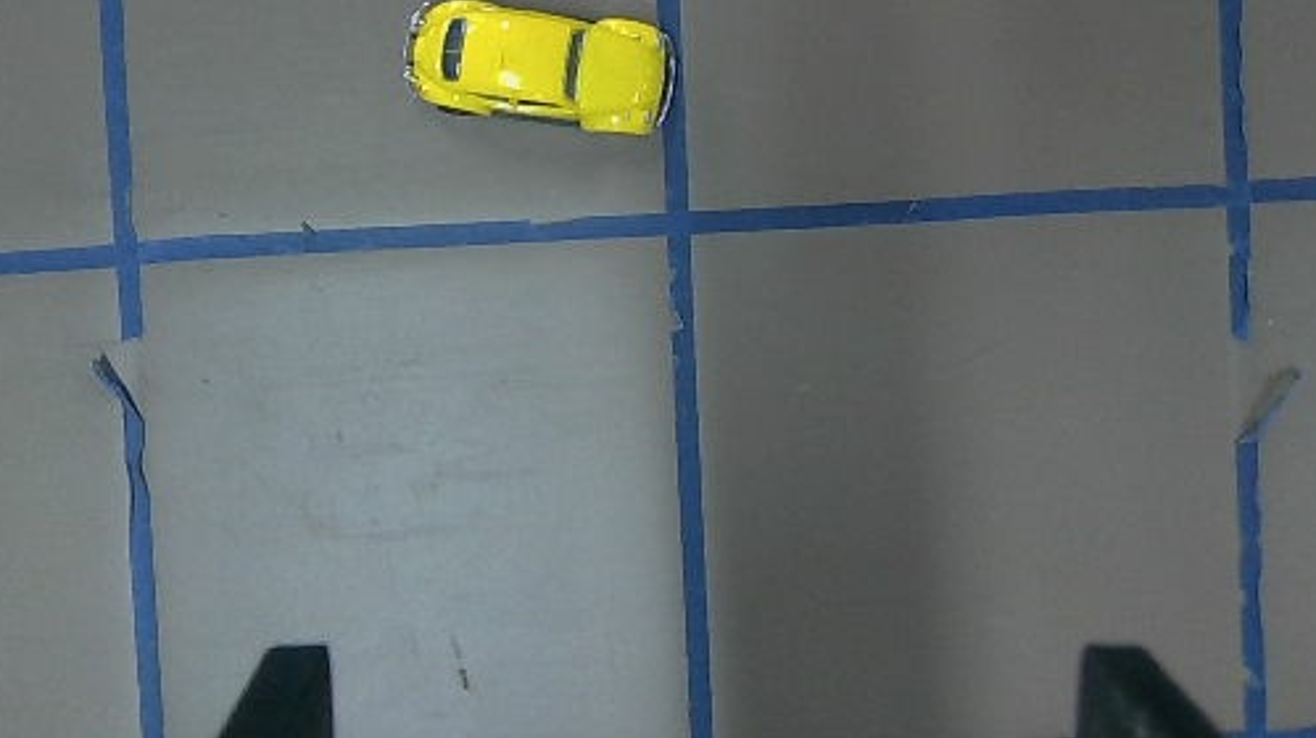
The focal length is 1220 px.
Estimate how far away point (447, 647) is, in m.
0.54
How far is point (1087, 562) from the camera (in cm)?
53.0
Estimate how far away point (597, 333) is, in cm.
53.1
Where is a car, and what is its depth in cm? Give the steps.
Position in the image: (483, 59)
Edges: (407, 49), (671, 82)
Span in pixels = √((671 - 407)² + (82 - 49)²) = 266 px
Physical span ≈ 11.1 cm
Depth = focal length · physical span / span in pixels = 1220 · 11.1 / 266 = 50.9 cm
